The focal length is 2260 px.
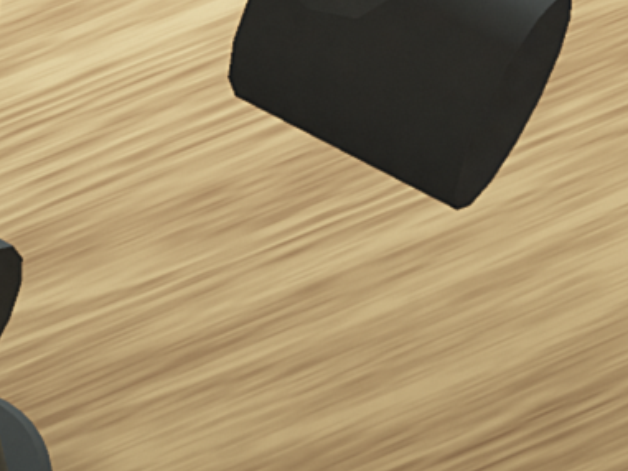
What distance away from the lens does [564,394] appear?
879 millimetres

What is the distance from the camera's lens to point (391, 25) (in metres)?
0.53

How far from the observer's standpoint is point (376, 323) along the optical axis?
0.89 metres

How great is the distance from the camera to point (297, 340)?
888 millimetres

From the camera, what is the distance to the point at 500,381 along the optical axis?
2.890 feet

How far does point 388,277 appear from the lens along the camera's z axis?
902mm
